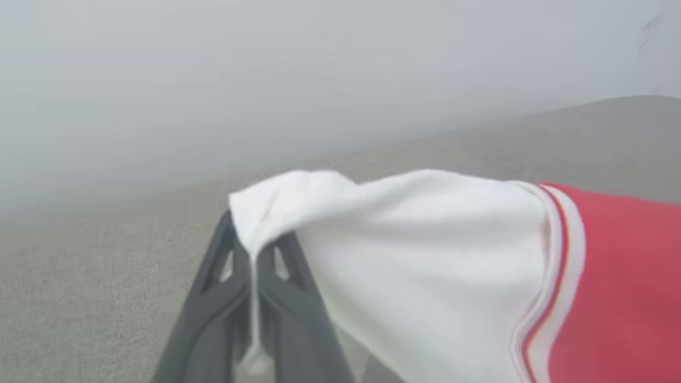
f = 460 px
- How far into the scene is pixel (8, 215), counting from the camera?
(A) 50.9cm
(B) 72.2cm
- A
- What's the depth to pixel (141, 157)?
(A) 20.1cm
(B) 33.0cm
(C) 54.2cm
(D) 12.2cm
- C
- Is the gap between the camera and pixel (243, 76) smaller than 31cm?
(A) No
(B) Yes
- A
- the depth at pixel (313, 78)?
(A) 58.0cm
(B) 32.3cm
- A
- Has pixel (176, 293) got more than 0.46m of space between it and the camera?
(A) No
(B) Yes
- A
